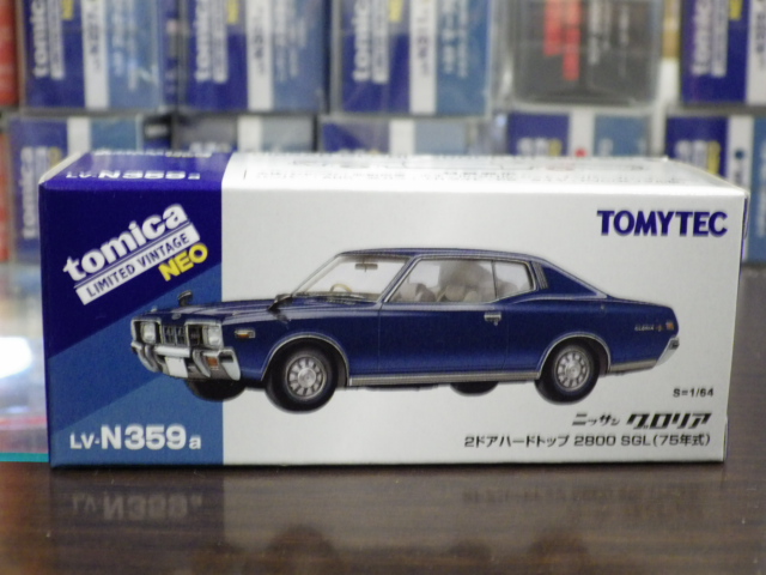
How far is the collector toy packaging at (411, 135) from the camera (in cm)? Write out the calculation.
Endpoints: (318, 134), (504, 135)
Actual size ≈ 6.0 cm
Apparent size = √((504 - 318)² + (135 - 134)²) = 186 px
Focal length ≈ 1310 px
Distance = focal length × actual size / apparent size = 1310 × 6.0 / 186 = 42.3 cm
